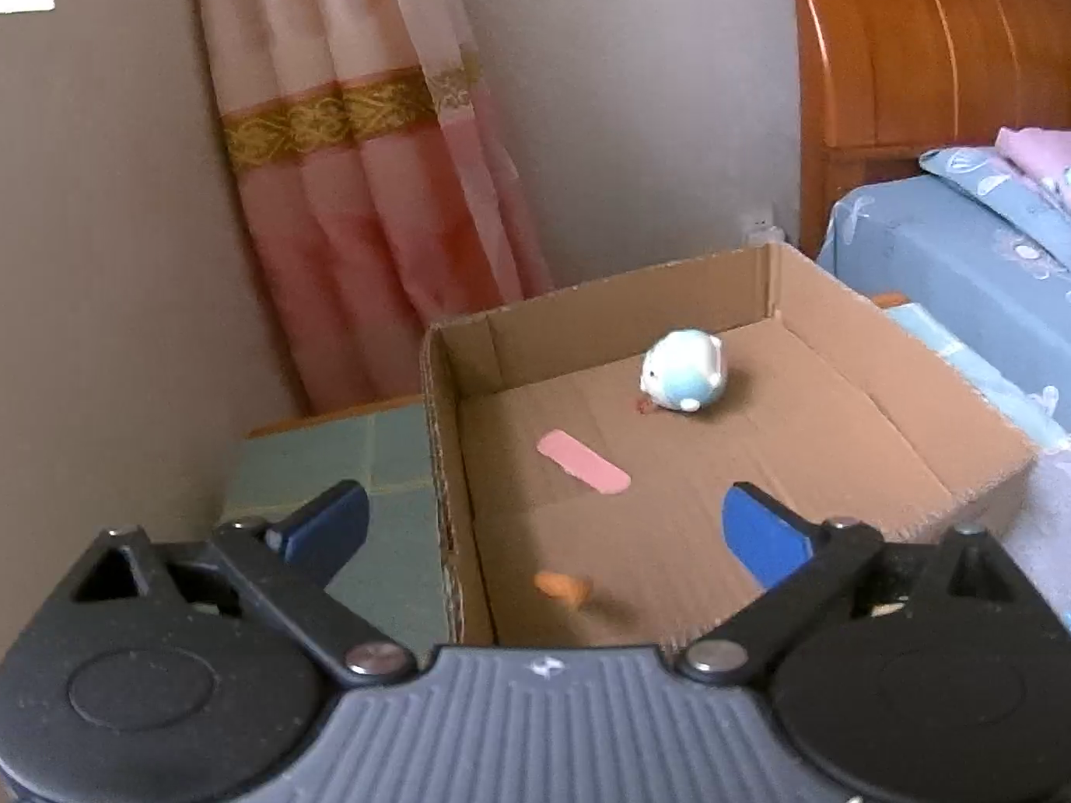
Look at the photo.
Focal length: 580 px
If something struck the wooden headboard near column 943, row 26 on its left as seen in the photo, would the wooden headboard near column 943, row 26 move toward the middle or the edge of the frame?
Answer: The edge
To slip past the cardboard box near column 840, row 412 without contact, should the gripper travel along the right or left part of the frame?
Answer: Left
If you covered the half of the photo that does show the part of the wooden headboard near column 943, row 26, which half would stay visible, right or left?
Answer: Left
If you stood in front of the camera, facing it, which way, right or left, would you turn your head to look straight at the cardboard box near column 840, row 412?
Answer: Left
